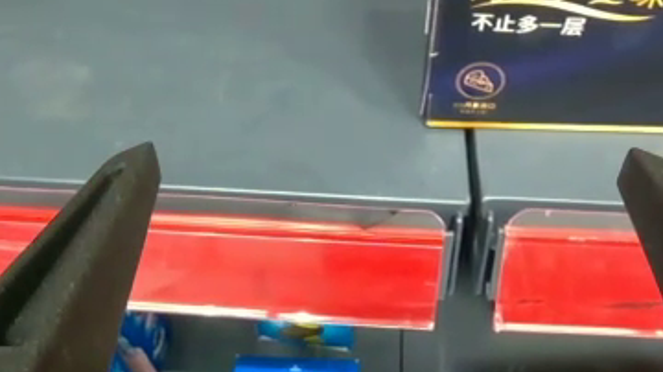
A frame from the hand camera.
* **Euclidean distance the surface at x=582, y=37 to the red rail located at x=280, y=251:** 12.2 cm.
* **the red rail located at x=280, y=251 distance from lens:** 20.7 cm.
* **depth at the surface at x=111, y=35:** 26.9 cm.
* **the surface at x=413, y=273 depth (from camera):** 20.7 cm.
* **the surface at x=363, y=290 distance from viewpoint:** 21.1 cm.
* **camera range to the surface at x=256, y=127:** 23.0 cm.
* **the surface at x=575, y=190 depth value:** 20.5 cm.
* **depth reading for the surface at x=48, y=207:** 21.4 cm.
